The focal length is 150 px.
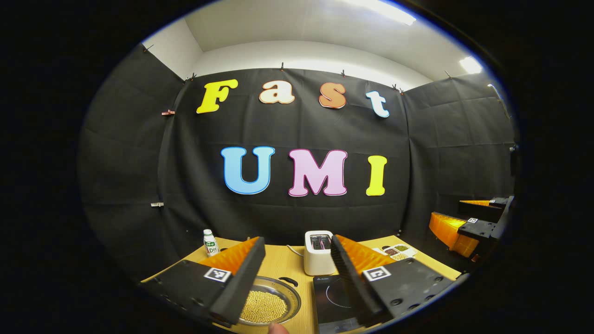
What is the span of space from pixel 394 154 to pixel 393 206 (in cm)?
42.4

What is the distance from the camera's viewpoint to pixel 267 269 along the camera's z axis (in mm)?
512

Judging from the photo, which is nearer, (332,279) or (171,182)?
(332,279)

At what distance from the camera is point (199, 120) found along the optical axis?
798 millimetres

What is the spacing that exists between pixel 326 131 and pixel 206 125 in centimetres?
78.0

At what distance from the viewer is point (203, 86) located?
0.780m

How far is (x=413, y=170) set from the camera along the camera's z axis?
2.874 feet

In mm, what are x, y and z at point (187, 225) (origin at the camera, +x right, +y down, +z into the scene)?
(-738, 409, 709)

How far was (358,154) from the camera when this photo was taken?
2.892 feet

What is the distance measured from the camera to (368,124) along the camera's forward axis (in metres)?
0.883

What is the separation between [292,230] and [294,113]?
812 mm

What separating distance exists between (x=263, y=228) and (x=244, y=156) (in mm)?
514

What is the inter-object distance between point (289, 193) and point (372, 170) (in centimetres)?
54.6

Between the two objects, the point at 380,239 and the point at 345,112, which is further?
the point at 345,112

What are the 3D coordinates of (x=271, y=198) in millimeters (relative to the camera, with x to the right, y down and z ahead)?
(-169, 187, 858)

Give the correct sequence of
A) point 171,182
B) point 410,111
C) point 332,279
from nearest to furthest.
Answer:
1. point 332,279
2. point 171,182
3. point 410,111

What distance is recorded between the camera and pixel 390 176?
89.6 centimetres

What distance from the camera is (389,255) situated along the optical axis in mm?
490

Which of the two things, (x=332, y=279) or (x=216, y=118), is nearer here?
(x=332, y=279)

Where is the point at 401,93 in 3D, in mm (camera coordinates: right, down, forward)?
(883, -766, 909)

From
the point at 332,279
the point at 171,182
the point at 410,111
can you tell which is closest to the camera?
the point at 332,279

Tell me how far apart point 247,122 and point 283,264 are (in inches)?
35.48

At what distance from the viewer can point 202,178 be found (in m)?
0.778
